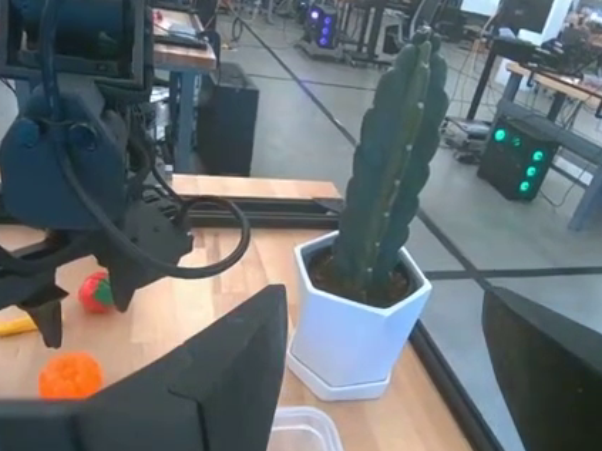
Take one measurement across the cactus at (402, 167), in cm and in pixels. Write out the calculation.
Real size ≈ 6.5 cm
Opposite edges: (355, 155), (428, 174)
Size in pixels = √((428 - 355)² + (174 - 155)²) = 75 px
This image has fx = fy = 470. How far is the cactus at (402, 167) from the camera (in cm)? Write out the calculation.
Distance = focal length · real size / size in pixels = 470 · 6.5 / 75 = 40.7 cm
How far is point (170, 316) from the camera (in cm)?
54.6
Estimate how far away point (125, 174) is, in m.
0.27
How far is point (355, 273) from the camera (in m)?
0.44
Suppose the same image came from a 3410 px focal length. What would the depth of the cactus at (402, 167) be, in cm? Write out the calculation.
Distance = focal length · real size / size in pixels = 3410 · 6.5 / 75 = 295.5 cm
